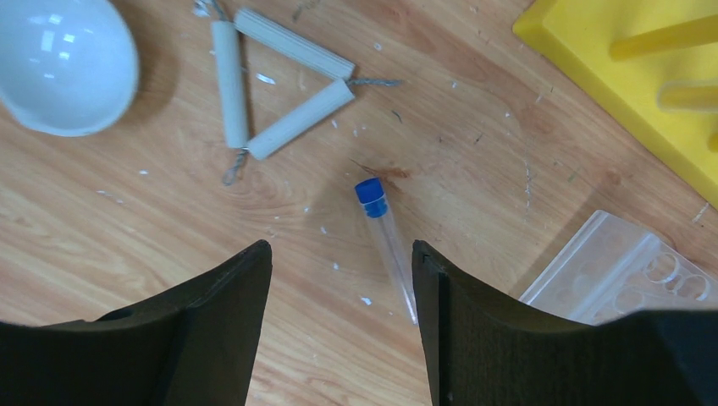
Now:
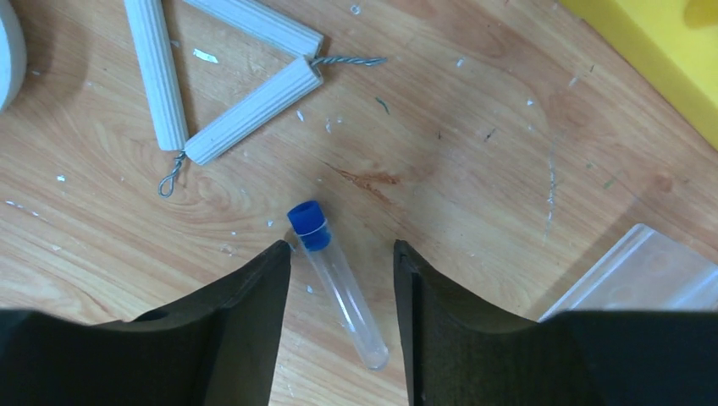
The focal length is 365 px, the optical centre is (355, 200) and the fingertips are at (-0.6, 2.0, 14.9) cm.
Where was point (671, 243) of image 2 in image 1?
[622, 224]
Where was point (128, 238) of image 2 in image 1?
[190, 222]
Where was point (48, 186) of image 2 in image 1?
[133, 178]
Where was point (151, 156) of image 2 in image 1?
[216, 155]
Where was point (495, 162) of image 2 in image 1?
[483, 160]
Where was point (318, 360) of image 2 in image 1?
[340, 331]
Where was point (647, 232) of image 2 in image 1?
[602, 217]
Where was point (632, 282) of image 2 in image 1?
[595, 258]
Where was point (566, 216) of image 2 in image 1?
[540, 204]
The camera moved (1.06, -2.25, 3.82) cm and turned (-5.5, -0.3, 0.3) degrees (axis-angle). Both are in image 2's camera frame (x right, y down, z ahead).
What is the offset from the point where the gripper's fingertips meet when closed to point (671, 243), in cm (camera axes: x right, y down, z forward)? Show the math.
In image 1: (622, 224)
Lens distortion: small
With the camera's turn undone = (622, 224) rotated by (5.5, 0.3, -0.3) degrees = (625, 188)
Parallax in y = 188 - 243 = -55 px
Pixels from centre = 188 - 200 = -12 px
Depth = (focal length * move down - pixels from centre * move ahead) / parallax = (365 * (-2.25) - (-12) * 3.82) / (-55) = (-821.25 - (-45.84)) / (-55) = -775.41 / (-55) = 14.1 cm
Right of the camera = (x - centre x) * depth / focal length = (671 - 355) * 14.1 / 365 = 12.2 cm
Down from the camera = (y - centre y) * depth / focal length = (243 - 200) * 14.1 / 365 = 1.7 cm
From the fingertips = (right, down, depth) - fingertips = (12.2, 1.7, 14.1) - (-0.6, 2.0, 14.9) = (12.8, -0.3, -0.8) cm
Would closing now pinch that exact spot? no
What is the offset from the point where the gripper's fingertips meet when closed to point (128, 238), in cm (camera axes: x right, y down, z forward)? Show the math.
In image 1: (190, 222)
Lens distortion: small
With the camera's turn undone = (190, 222) rotated by (5.5, 0.3, -0.3) degrees = (193, 188)
Parallax in x = 193 - 128 = 65 px
Pixels from centre = 193 - 355 = -162 px
Depth = (focal length * move right - pixels from centre * move ahead) / parallax = (365 * 1.06 - (-162) * 3.82) / 65 = (386.9 - (-618.84)) / 65 = 1005.74 / 65 = 15.5 cm
Right of the camera ≈ -9.8 cm
Down from the camera ≈ 1.6 cm
From the fingertips = (right, down, depth) - fingertips = (-9.8, 1.6, 15.5) - (-0.6, 2.0, 14.9) = (-9.2, -0.4, 0.6) cm
Would closing now pinch that exact spot? no
